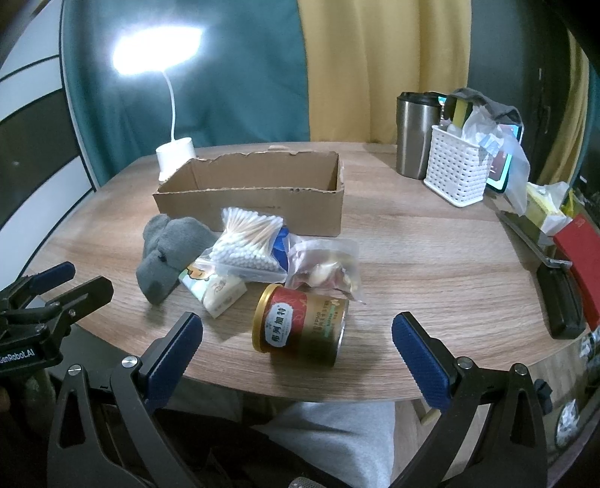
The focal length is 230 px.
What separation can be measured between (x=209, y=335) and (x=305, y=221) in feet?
0.546

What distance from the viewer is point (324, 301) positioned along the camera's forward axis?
16.0 centimetres

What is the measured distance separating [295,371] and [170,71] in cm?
73.3

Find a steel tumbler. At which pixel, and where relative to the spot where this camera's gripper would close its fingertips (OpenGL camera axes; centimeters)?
(414, 135), offset (21.2, 23.5, -21.4)

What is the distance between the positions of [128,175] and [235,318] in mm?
634

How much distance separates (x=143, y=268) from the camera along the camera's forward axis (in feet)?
0.692

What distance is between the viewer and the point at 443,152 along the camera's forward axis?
304 mm

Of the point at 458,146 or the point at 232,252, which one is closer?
the point at 232,252

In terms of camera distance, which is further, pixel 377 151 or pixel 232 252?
pixel 377 151

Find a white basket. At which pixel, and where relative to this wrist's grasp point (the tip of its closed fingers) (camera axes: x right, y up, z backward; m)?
(459,173), offset (0.258, 0.152, -0.158)

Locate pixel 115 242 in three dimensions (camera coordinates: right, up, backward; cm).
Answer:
(-31.4, 0.7, -31.1)

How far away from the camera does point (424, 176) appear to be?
38.6 centimetres

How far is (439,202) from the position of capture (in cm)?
33.5

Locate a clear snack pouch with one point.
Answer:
(326, 267)

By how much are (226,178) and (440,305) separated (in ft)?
1.197

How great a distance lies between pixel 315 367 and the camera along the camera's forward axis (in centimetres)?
17.3

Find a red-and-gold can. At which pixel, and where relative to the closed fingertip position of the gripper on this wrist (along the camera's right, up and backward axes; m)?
[300, 327], offset (0.001, -0.017, -0.018)

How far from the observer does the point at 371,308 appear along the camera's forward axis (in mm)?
210

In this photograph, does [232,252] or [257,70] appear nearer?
[232,252]

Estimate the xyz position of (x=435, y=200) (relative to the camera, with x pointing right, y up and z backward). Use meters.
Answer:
(0.239, 0.078, -0.340)

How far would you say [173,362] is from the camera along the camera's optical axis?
73mm
